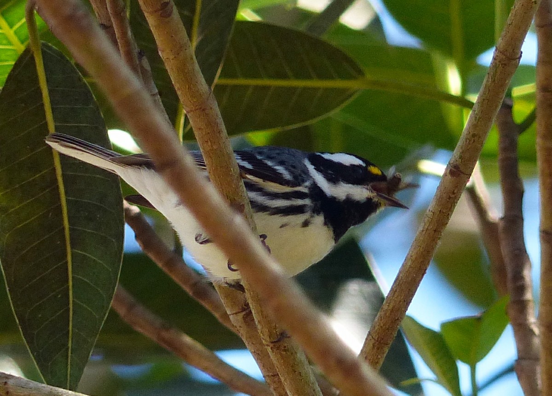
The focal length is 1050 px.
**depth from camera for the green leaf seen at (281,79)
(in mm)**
378 mm.

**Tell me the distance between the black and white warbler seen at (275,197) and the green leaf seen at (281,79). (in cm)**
I'd say 5.4 cm.

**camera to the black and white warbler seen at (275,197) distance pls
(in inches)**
The depth is 13.6 in.

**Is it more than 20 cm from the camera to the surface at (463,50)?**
Yes

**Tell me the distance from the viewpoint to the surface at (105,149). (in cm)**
Around 32.4 cm.

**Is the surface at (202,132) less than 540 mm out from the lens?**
Yes

